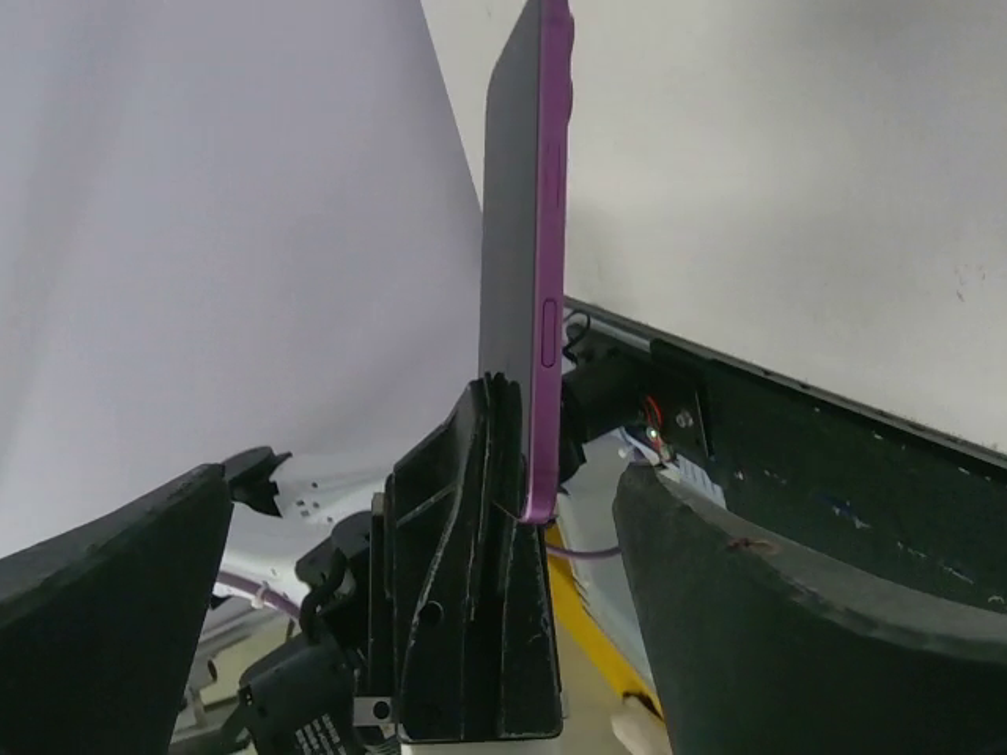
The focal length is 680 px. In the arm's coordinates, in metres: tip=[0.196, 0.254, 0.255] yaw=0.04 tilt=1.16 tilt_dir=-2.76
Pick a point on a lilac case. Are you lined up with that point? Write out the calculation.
Lilac case: at (548, 472)
Spot straight below the gripper: right of the picture
Gap right in the picture ≈ 0.006 m (measured parallel to the ground, though from here the point appears left of the landing spot)
Gap up in the picture ≈ -0.038 m
Picture right, in the arm's axes = (cos(yaw), sin(yaw)) = (cos(0.04), sin(0.04)) = (0.999, 0.040)
Picture up, in the arm's axes = (-sin(yaw), cos(yaw)) = (-0.040, 0.999)
Move = gap right × picture right + gap up × picture up = 0.006 × (0.999, 0.040) + (-0.038) × (-0.040, 0.999) = (0.008, -0.038) m
Target = tip + move = (0.196, 0.254) + (0.008, -0.038) = (0.204, 0.216) m
Length of the move = √(0.008² + (-0.038)²) = 0.039 m
Lined up (within 0.02 m)? 0.039 ≥ 0.02, so no
